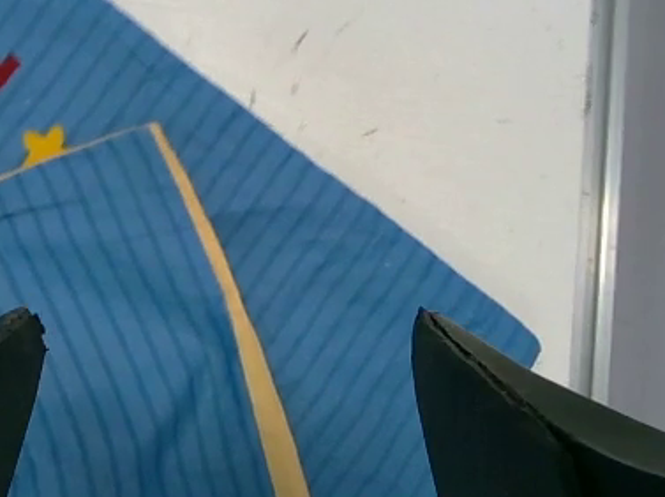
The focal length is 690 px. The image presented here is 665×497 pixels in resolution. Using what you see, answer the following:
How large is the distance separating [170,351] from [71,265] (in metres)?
0.06

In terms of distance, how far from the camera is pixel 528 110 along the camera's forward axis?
15.54 inches

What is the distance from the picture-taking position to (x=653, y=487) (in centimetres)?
6.4

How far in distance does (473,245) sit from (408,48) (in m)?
0.11

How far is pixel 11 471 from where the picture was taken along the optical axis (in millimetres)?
126

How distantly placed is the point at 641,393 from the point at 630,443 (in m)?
0.34

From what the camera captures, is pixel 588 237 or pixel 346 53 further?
pixel 588 237

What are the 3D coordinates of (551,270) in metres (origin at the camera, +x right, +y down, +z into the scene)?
(0.118, 0.012, 0.393)

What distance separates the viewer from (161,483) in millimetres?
323

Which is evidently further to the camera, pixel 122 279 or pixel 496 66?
pixel 496 66

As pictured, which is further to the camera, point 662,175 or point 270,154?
point 662,175

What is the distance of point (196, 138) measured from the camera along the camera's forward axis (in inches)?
13.37

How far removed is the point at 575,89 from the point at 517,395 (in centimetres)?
34.2

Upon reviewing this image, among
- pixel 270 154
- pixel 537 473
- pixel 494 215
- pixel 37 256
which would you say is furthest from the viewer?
pixel 494 215

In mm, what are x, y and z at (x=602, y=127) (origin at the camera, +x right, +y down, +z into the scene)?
(151, -68, 409)

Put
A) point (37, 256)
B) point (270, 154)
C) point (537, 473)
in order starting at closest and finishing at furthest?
1. point (537, 473)
2. point (37, 256)
3. point (270, 154)

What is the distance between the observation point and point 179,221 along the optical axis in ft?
1.09

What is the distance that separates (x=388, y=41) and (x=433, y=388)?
0.902 ft

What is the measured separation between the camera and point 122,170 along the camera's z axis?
1.075ft

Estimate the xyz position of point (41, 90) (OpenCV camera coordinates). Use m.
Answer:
(-0.141, -0.077, 0.321)

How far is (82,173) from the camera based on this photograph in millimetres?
323

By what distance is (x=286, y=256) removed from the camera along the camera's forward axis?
13.75 inches

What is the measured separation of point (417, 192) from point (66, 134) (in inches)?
7.17
